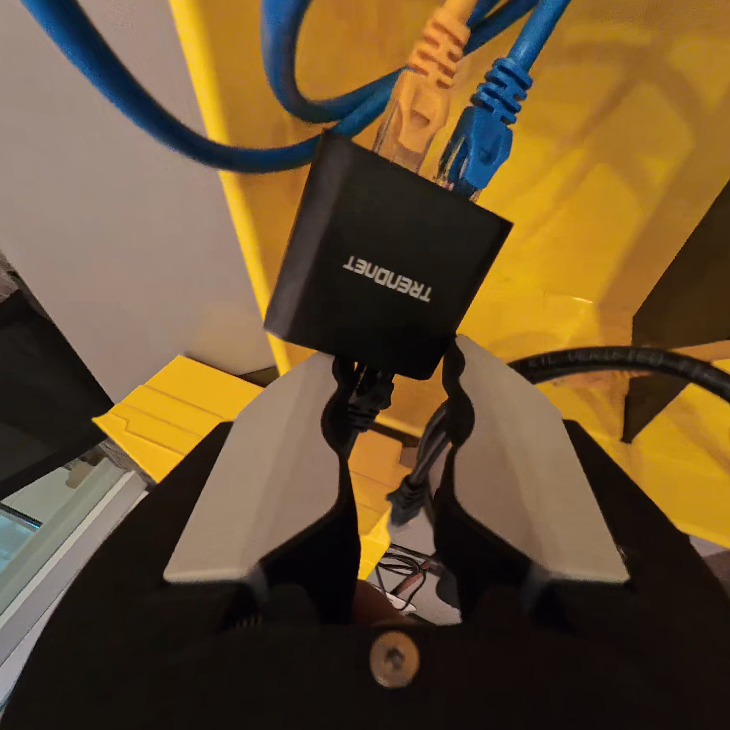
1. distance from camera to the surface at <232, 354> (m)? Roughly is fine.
0.42
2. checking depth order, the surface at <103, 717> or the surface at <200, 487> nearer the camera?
surface at <103, 717>
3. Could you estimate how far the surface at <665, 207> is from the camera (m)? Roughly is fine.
0.16
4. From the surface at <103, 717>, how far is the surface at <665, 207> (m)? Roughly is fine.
0.21
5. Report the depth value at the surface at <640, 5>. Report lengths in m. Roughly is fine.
0.12
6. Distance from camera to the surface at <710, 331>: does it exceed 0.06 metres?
Yes.
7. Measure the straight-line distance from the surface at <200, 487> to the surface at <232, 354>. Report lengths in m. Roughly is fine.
0.35
